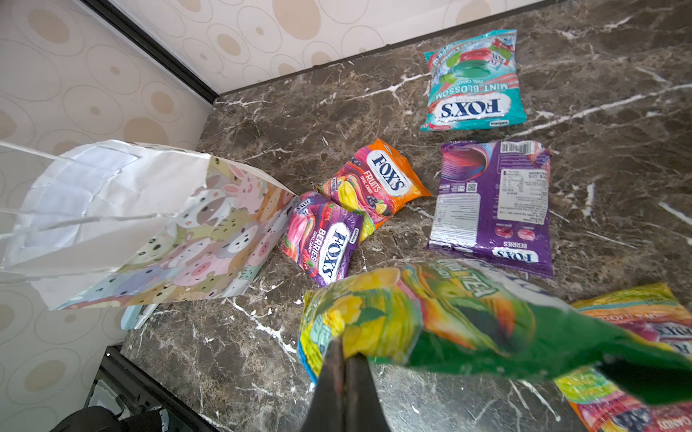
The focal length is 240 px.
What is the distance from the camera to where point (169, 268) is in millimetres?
264

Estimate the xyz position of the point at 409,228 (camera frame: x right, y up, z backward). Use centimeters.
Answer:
(9.5, -2.0, -36.2)

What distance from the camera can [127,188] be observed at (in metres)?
0.219

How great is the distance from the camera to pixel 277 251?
1.521ft

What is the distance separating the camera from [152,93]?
0.684 meters

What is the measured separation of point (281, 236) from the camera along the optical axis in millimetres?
468

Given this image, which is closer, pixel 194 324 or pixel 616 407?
pixel 616 407

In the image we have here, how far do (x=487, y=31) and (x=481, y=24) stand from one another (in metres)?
0.044

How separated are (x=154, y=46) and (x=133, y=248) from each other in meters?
0.708

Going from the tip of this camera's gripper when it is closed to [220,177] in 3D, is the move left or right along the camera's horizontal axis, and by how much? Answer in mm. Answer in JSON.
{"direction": "left", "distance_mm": 114}

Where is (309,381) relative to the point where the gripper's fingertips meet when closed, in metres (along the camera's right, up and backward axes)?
(-0.053, -0.183, -0.264)

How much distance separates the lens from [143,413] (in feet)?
1.368

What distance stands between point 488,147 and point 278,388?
0.449m

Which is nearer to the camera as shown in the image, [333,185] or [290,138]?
[333,185]

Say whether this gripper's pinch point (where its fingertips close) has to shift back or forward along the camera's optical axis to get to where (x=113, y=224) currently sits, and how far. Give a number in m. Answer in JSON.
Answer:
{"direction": "forward", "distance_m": 0.124}

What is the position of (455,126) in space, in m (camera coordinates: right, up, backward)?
(0.161, 0.120, -0.356)

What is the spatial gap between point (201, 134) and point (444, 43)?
755 mm

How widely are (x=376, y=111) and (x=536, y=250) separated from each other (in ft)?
1.085

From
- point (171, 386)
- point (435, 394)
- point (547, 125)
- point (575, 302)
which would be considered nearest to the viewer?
point (575, 302)

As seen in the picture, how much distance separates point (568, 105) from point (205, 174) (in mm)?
439

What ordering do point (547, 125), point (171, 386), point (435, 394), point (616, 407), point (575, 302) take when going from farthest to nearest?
point (171, 386)
point (547, 125)
point (435, 394)
point (575, 302)
point (616, 407)

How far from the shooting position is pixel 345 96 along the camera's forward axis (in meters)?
0.510

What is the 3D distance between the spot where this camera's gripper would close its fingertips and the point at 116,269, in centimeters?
23.3

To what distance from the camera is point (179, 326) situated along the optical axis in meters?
0.524

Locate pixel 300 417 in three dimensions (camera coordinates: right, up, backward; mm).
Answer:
(-65, -276, -349)

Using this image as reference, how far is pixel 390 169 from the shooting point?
0.379 m
